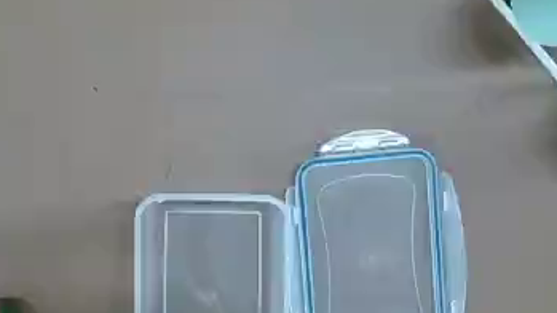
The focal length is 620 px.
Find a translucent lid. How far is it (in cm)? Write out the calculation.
Position in the image: (369, 205)
Edge pixels: (303, 262), (440, 255)
Size in the image = sqrt((440 - 303)**2 + (262 - 255)**2) = 137 px
Real size ~ 12.5 cm
Depth = focal length * real size / size in the image = 620 * 12.5 / 137 = 56.6 cm
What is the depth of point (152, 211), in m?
0.577
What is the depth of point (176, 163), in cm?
57.3
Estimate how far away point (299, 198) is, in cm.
56.9
